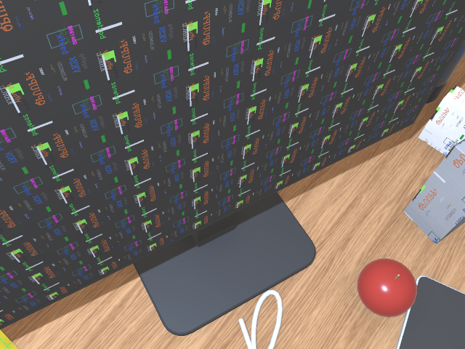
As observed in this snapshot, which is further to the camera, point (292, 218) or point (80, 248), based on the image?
point (292, 218)

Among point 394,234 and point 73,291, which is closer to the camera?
point 73,291

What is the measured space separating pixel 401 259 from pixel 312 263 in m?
0.121

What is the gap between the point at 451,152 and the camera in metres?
0.538

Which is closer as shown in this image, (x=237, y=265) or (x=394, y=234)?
(x=237, y=265)

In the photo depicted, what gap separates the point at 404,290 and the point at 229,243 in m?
0.220

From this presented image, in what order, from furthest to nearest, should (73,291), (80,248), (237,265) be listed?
(237,265)
(73,291)
(80,248)

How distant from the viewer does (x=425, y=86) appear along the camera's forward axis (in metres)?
0.563

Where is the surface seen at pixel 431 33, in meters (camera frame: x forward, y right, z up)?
(0.466, 0.198, 0.140)

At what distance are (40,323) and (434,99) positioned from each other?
68.1 cm

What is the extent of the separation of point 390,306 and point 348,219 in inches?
5.74

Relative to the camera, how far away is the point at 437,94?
77.1 centimetres

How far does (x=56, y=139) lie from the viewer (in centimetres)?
30.6

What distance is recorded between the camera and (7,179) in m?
0.311

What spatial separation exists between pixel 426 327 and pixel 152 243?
0.348m

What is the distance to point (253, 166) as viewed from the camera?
0.488 meters

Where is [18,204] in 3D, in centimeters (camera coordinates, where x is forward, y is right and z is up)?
(33.7, -15.4, -2.2)

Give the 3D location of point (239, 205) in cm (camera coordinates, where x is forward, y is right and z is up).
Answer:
(54.8, 0.8, -3.6)

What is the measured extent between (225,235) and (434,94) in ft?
1.390

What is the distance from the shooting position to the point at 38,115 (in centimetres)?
28.2

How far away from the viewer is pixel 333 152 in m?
0.572

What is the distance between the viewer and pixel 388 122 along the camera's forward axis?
0.592m

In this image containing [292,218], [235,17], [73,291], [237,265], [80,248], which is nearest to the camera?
[235,17]
